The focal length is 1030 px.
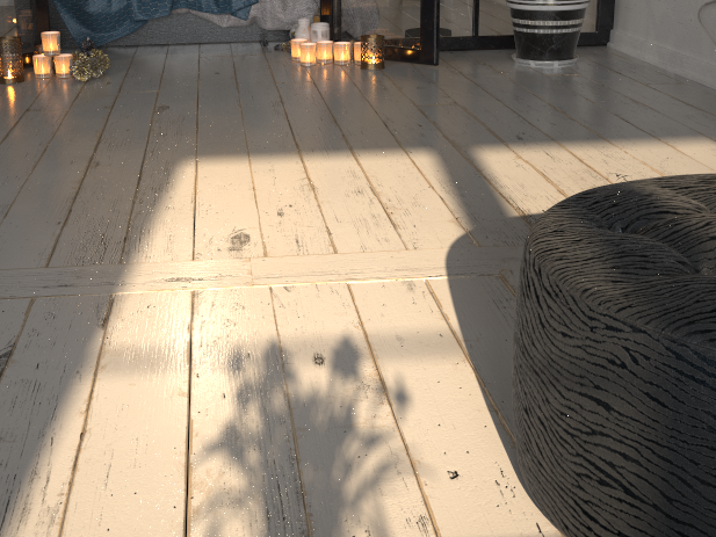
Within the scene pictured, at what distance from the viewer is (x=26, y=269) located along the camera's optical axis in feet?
7.08

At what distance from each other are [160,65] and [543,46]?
1.70m

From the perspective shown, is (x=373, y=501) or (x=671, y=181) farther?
(x=671, y=181)

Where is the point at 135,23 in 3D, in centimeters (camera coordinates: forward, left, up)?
(498, 111, 122)

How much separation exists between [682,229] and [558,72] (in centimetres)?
308

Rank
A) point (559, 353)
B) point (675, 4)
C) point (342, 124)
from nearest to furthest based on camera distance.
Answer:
point (559, 353), point (342, 124), point (675, 4)

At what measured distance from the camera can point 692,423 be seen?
109cm

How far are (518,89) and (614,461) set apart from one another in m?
2.94

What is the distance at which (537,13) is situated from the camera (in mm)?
4308

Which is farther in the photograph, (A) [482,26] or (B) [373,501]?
(A) [482,26]

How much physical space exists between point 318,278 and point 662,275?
98 centimetres

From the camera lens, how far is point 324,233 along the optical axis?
2386 millimetres

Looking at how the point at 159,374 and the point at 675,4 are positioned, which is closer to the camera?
the point at 159,374

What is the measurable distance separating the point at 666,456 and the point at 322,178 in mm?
1813

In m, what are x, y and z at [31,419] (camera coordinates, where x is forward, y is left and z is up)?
(1.58, 0.50, -0.23)

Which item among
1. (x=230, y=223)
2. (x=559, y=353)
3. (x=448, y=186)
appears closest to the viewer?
(x=559, y=353)

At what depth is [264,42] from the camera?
503 cm

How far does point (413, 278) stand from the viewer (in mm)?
2122

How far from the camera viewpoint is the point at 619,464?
1164 millimetres

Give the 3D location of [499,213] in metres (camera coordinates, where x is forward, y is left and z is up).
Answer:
(2.52, -0.34, 0.13)

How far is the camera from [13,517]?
4.40 ft

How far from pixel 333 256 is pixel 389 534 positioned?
0.98m

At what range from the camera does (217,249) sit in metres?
2.28
